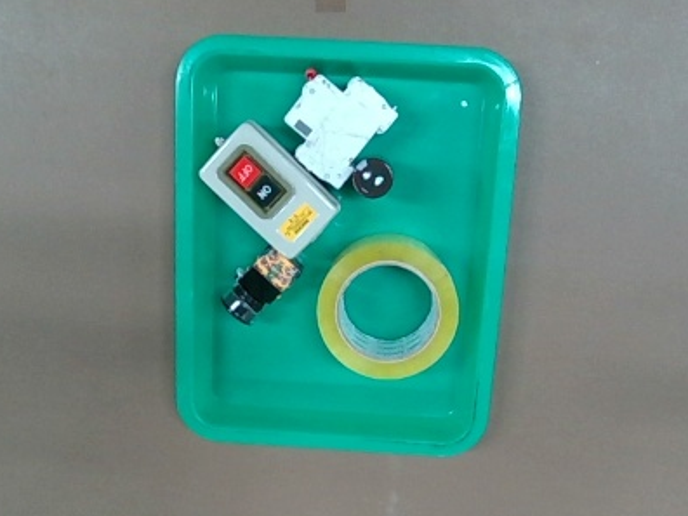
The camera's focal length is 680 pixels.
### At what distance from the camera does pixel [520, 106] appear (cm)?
Roughly 54.0 centimetres.

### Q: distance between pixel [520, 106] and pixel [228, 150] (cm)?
Roughly 23.2 centimetres.

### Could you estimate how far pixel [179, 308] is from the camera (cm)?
Roughly 55.1 centimetres.

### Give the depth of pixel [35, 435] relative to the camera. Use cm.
Roughly 61.0 centimetres.

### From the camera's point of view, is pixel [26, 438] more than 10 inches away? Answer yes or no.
Yes.

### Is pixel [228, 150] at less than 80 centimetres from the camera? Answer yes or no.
Yes.

